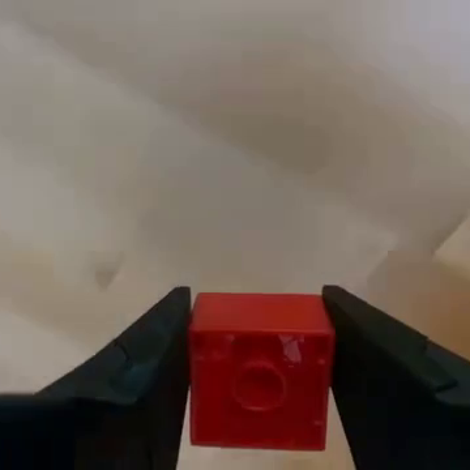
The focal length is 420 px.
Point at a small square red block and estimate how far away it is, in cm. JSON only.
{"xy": [260, 333], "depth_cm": 8.5}
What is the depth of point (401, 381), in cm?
6.8
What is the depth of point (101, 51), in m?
0.160
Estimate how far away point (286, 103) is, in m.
0.157
